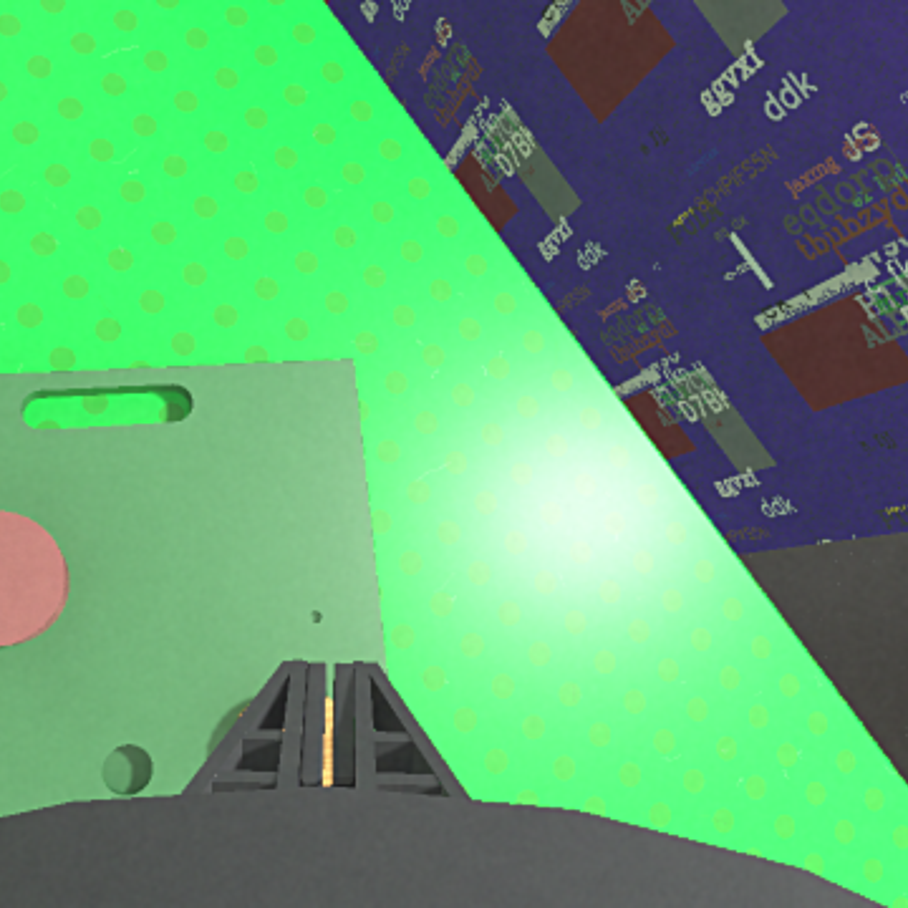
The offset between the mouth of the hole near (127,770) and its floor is 0.9 cm.
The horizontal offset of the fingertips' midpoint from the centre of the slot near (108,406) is 9.2 cm.
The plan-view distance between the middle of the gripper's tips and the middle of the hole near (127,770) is 4.3 cm.
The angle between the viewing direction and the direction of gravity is 21 degrees.
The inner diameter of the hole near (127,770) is 1.7 cm.
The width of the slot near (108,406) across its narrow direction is 1.4 cm.
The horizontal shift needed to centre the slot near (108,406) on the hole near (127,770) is 12.6 cm.
